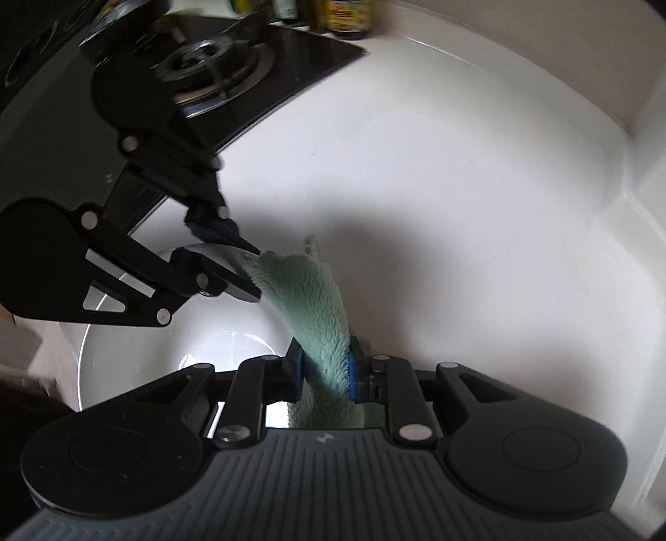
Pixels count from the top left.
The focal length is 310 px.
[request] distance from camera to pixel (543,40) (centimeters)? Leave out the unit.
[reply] 23.7
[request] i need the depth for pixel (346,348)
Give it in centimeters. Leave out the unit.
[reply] 11.3
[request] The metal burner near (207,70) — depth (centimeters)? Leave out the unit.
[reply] 32.5
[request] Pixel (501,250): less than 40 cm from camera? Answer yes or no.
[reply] Yes
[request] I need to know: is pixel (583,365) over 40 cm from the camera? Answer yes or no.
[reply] No
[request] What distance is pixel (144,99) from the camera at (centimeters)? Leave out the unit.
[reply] 12.5
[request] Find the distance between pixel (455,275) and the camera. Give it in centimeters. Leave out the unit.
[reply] 24.3
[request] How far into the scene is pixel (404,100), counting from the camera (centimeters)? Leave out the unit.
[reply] 32.6
